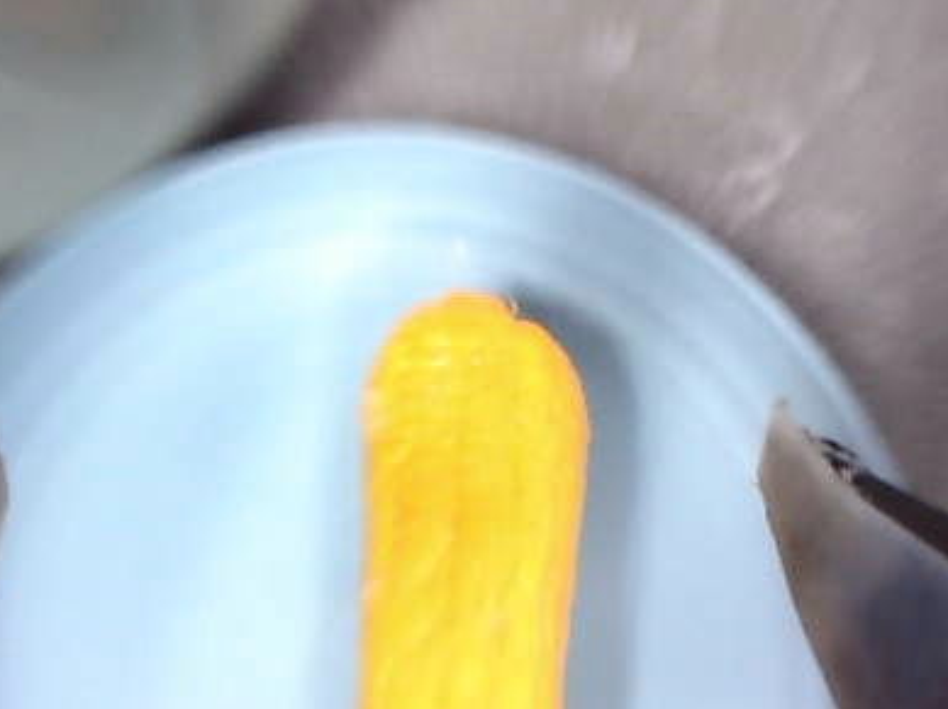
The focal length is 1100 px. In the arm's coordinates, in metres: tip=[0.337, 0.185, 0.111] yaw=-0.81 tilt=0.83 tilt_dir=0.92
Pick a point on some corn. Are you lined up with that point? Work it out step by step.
Corn: pixel (471, 515)
Where the gripper would land if it went straight down: (444, 545)
Offset right in the picture: about 0.005 m
Offset up in the picture: about 0.005 m
Picture right, in the arm's axes = (cos(yaw), sin(yaw)) = (cos(-0.81), sin(-0.81)) = (0.689, -0.724)
Picture up, in the arm's axes = (-sin(yaw), cos(yaw)) = (0.724, 0.689)
Move = offset right * picture right + offset up * picture up = 0.005 * (0.689, -0.724) + 0.005 * (0.724, 0.689) = (0.007, 0.000) m
New position = tip + move = (0.337, 0.185) + (0.007, 0.000) = (0.344, 0.185) m
Length of the move = sqrt(0.007^2 + 0.000^2) = 0.007 m
Lined up (within 0.02 m)? 0.007 < 0.02, so yes
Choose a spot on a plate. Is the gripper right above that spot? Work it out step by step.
Plate: pixel (154, 471)
Where the gripper would land if it went straight down: (444, 545)
Offset right in the picture: about -0.066 m
Offset up in the picture: about 0.022 m
Picture right, in the arm's axes = (cos(yaw), sin(yaw)) = (cos(-0.81), sin(-0.81)) = (0.689, -0.724)
Picture up, in the arm's axes = (-sin(yaw), cos(yaw)) = (0.724, 0.689)
Move = offset right * picture right + offset up * picture up = -0.066 * (0.689, -0.724) + 0.022 * (0.724, 0.689) = (-0.030, 0.063) m
New position = tip + move = (0.337, 0.185) + (-0.030, 0.063) = (0.307, 0.248) m
Length of the move = sqrt((-0.030)^2 + 0.063^2) = 0.070 m
Lined up (within 0.02 m)? 0.070 >= 0.02, so no
